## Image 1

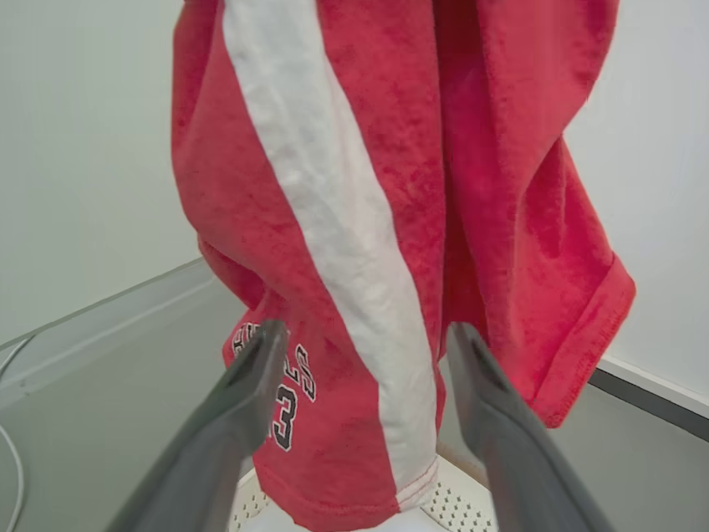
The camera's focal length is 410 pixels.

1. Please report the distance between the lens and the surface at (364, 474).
6.2 inches.
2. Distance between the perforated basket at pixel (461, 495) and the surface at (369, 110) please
15.8 inches.
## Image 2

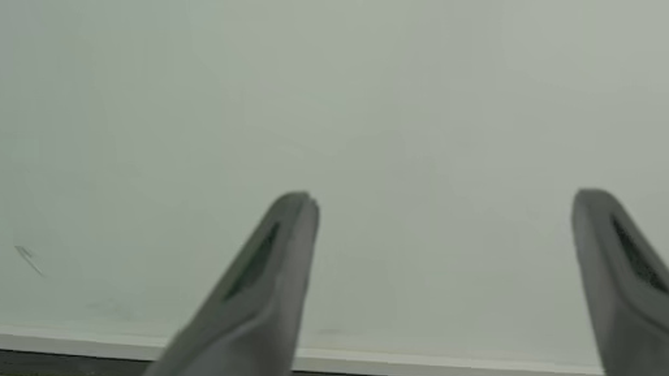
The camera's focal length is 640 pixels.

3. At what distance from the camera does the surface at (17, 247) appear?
29.2 inches.
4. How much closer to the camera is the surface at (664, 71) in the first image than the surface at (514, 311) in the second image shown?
10.2 inches.
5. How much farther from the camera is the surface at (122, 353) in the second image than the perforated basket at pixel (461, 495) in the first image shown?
15.7 inches.
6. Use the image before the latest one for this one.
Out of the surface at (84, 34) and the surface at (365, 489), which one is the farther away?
The surface at (84, 34).
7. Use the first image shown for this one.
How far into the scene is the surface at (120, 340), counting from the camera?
31.9 inches.
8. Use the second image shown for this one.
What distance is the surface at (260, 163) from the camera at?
26.5 inches.
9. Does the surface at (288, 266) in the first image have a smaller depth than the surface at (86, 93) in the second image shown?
Yes.
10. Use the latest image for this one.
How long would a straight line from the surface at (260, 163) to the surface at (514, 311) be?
13.5 inches.
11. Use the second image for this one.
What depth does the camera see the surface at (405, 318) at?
29.6 inches.
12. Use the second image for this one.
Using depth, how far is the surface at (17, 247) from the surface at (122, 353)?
6.5 inches.
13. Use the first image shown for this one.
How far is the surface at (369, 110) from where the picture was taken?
4.3 inches.
